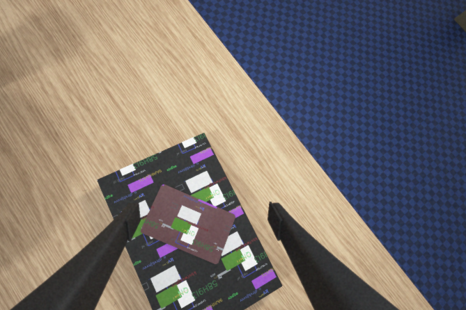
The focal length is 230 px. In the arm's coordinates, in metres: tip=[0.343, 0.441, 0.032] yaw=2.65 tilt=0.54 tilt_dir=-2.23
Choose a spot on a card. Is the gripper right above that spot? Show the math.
Card: pixel (188, 224)
Where the gripper would land: (196, 211)
Gap right in the image ≈ -0.009 m
Gap up in the image ≈ -0.014 m
Image right, in the arm's axes = (cos(yaw), sin(yaw)) = (cos(2.65), sin(2.65)) = (-0.882, 0.472)
Image up, in the arm's axes = (-sin(yaw), cos(yaw)) = (-0.472, -0.882)
Move = gap right · image right + gap up · image up = -0.009 · (-0.882, 0.472) + (-0.014) · (-0.472, -0.882) = (0.015, 0.008) m
Target = tip + move = (0.343, 0.441) + (0.015, 0.008) = (0.358, 0.449) m
Length of the move = √(0.015² + 0.008²) = 0.017 m
Lined up (within 0.02 m)? 0.017 < 0.02, so yes
